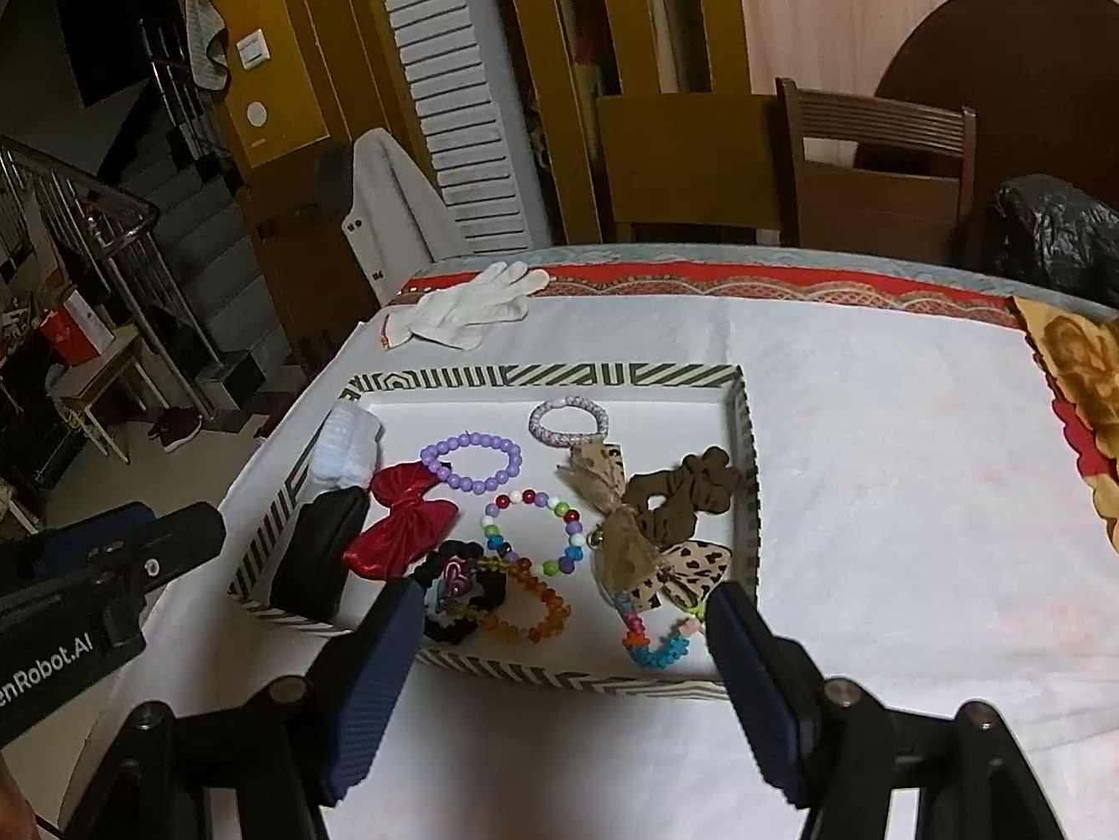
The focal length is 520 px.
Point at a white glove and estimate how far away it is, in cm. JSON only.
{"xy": [496, 297], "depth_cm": 54.0}
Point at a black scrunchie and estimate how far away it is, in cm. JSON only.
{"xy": [491, 582], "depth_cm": 30.2}
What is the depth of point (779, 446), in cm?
34.2
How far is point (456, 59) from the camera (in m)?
0.812
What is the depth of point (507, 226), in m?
1.109
